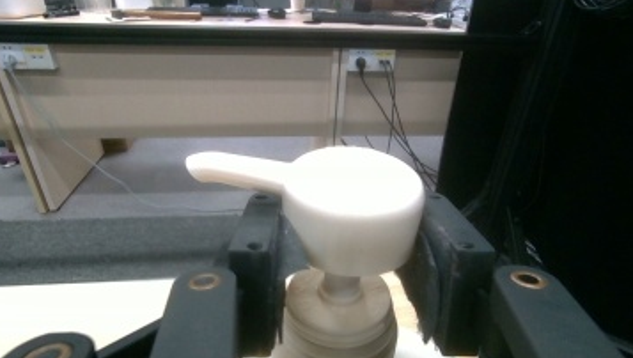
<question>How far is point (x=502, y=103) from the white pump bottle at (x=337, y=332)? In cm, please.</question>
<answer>Just about 116.1 centimeters.</answer>
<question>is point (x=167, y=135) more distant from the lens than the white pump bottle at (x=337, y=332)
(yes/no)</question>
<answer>yes</answer>
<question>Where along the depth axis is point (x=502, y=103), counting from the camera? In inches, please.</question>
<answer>Estimated at 43.1 inches.</answer>
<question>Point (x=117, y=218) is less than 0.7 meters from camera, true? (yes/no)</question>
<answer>no</answer>
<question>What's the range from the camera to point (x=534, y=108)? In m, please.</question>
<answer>Close to 1.034 meters.</answer>
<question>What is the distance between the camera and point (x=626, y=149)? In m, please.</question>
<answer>Maybe 0.906 meters.</answer>
